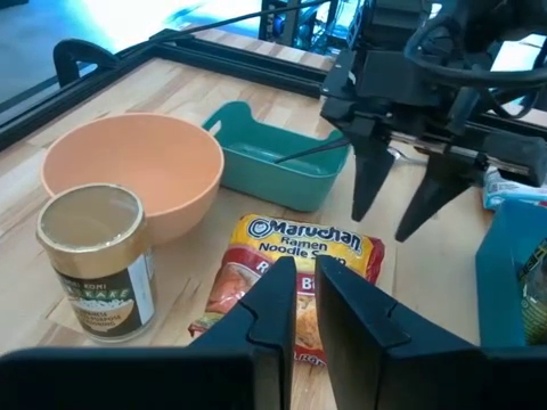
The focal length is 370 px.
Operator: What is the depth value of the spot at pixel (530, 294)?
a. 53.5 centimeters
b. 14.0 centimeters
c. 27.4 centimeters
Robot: c.
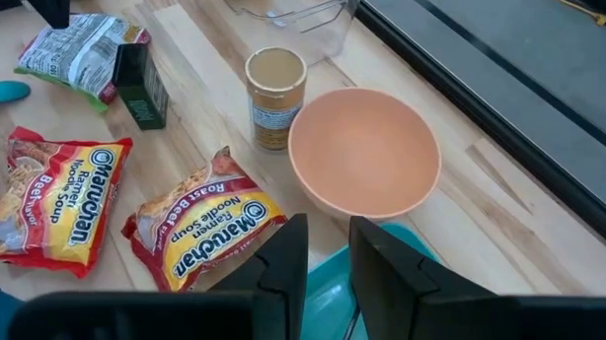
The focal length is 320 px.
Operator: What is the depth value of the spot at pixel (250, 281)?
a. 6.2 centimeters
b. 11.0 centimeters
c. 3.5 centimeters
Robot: a.
